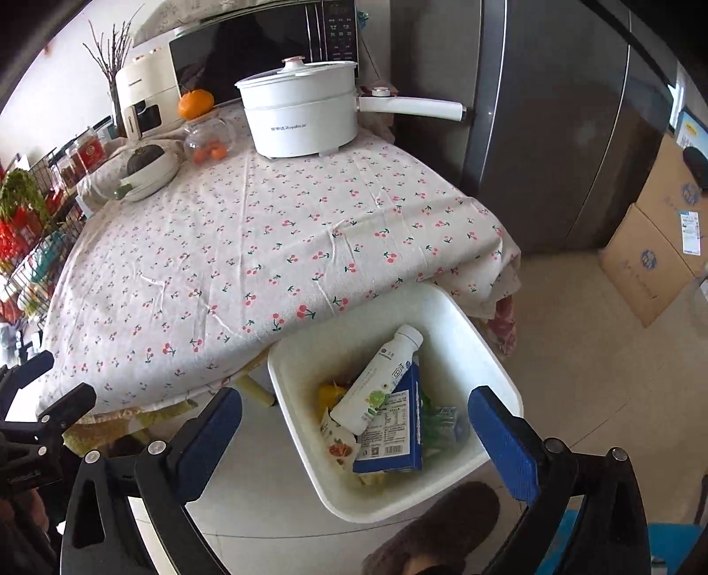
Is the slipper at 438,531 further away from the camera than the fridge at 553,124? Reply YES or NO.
NO
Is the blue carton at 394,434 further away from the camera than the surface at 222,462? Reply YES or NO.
NO
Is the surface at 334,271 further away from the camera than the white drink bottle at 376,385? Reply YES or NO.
NO
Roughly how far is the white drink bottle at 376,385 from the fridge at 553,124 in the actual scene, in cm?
59.9 cm
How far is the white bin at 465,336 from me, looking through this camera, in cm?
30.0 cm
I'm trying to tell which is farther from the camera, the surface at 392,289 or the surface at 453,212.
the surface at 453,212
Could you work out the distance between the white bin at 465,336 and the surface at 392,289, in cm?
10.7 cm
